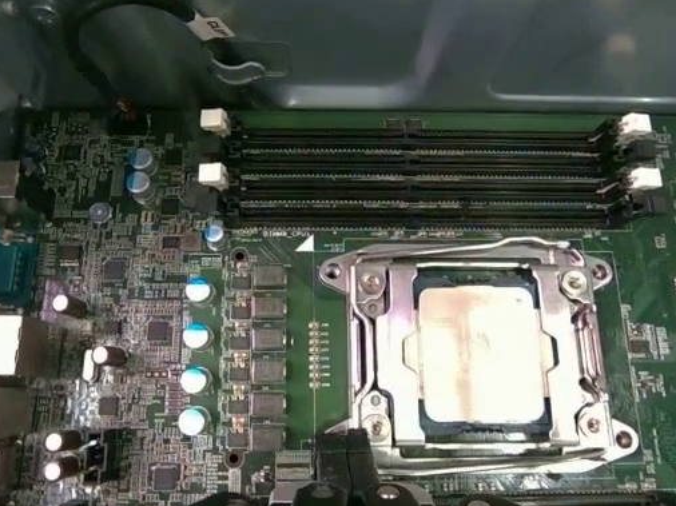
Please report the distance between the lens and the point at 465,43. Use centimeters. Digits only. 16.9
Depth-wise, which is further back, the point at 60,414 or the point at 549,110? point at 549,110
Estimate the camera's range to the cpu cover @ 388,349. Use centimeters. Digits only. 17.3
Let me know the depth of the point at 597,270. Use centimeters. Digits only. 19.2
Please verify whether the lens is less than 7 cm from the point at 247,299. Answer yes or no. No
